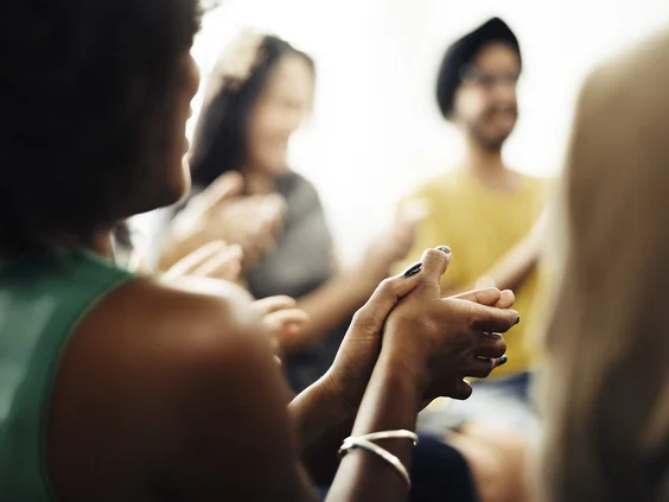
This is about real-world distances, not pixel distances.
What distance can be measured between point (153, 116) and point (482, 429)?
71 centimetres

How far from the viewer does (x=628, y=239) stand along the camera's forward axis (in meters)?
0.42

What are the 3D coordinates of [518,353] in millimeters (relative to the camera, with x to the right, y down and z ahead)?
(257, 142, 1067)

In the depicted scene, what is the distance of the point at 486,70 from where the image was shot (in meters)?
1.47

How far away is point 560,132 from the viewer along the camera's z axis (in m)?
0.50

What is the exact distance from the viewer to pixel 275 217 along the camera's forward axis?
1375mm

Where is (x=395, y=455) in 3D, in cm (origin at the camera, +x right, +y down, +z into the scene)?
(4, 14, 54)

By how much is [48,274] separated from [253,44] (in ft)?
3.53

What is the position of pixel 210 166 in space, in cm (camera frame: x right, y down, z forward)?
(-24, -16, 145)

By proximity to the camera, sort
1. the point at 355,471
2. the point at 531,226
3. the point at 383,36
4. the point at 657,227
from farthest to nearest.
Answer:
the point at 383,36
the point at 531,226
the point at 355,471
the point at 657,227

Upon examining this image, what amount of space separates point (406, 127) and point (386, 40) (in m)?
0.22

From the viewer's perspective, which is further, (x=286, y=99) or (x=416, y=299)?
(x=286, y=99)

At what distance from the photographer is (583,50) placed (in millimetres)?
1514

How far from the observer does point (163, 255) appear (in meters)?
1.05

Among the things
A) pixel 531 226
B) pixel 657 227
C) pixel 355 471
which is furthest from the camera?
pixel 531 226

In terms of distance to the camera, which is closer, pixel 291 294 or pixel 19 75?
pixel 19 75

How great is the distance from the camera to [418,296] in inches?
23.4

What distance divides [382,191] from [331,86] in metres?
0.30

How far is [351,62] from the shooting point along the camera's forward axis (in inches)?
78.0

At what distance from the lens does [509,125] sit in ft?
4.94

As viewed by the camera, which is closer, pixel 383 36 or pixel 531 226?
pixel 531 226

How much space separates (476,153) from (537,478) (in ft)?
3.56

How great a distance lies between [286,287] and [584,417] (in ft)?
3.02
